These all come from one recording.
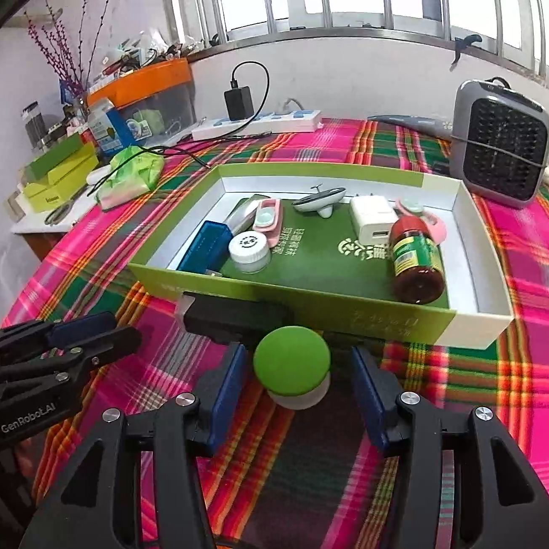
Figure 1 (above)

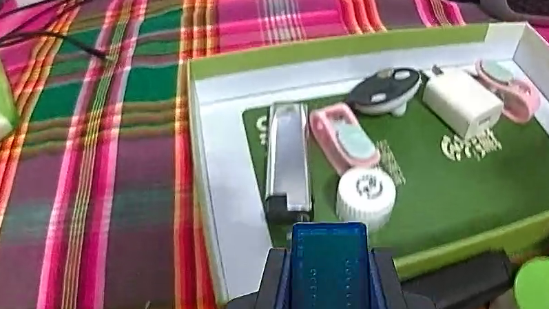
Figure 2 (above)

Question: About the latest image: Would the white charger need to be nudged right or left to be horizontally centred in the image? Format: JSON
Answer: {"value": "left"}

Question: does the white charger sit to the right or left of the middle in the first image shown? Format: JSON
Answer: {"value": "right"}

